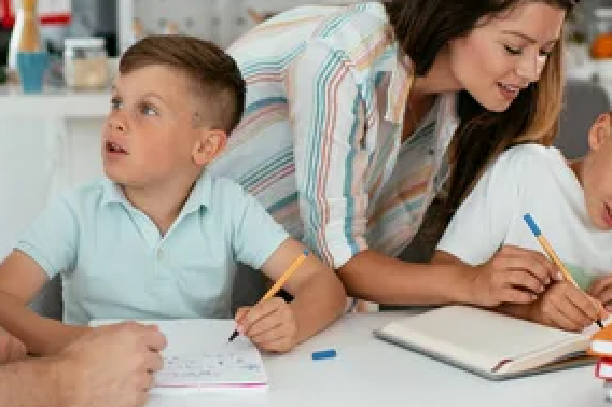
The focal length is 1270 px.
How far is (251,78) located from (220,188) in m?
0.30

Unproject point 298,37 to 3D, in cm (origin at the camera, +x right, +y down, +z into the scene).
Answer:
(-1, -26, 200)

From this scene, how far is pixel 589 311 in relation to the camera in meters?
1.58

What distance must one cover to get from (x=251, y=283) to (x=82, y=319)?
271 millimetres

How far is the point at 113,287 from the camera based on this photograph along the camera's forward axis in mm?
1746

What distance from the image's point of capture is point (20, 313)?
1.54 metres

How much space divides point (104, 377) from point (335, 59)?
752 mm

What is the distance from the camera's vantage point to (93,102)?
3608mm

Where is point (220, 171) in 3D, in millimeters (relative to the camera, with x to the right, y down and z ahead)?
(-138, -53, 2062)

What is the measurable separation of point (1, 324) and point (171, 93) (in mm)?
426

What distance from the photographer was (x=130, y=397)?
1.21 m

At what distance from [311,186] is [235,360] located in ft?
1.54

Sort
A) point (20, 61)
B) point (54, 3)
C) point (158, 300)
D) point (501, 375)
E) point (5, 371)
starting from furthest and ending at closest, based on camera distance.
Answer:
point (54, 3) > point (20, 61) > point (158, 300) > point (501, 375) > point (5, 371)

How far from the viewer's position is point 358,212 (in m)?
1.84

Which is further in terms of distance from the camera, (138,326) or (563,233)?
(563,233)

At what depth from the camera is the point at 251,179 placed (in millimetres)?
2059

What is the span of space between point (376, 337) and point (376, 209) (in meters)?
0.58

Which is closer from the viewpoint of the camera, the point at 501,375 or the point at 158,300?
the point at 501,375

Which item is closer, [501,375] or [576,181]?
[501,375]

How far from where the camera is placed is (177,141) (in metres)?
1.76

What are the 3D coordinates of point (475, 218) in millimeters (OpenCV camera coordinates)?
(252, 23, 1934)

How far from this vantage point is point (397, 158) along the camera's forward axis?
214cm

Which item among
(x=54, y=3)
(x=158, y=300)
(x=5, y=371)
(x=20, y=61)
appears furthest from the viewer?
(x=54, y=3)
